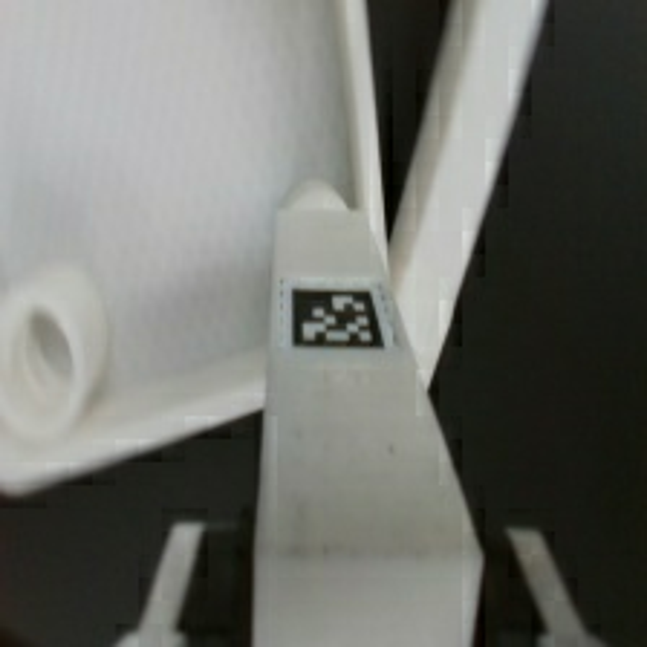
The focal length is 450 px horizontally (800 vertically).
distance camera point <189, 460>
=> 20.1 centimetres
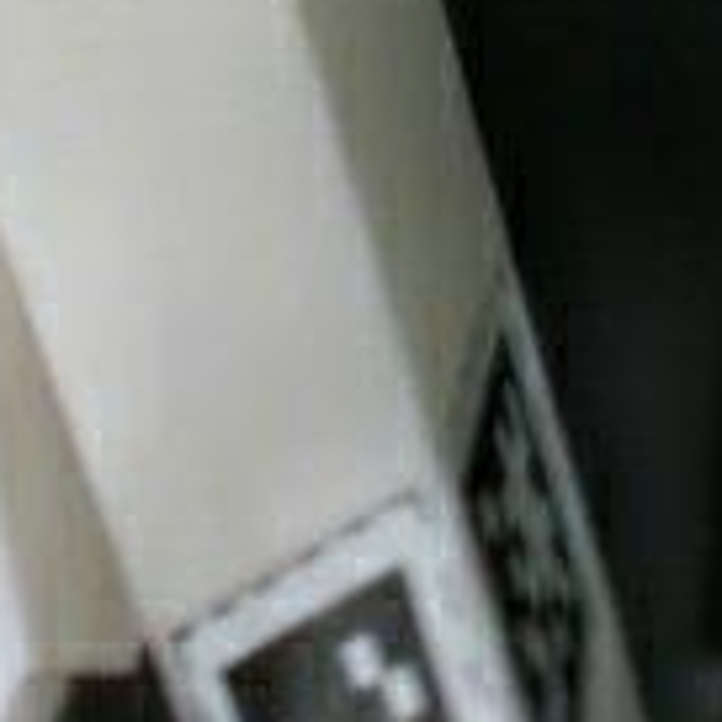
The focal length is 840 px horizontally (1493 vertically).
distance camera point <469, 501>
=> 6.6 centimetres
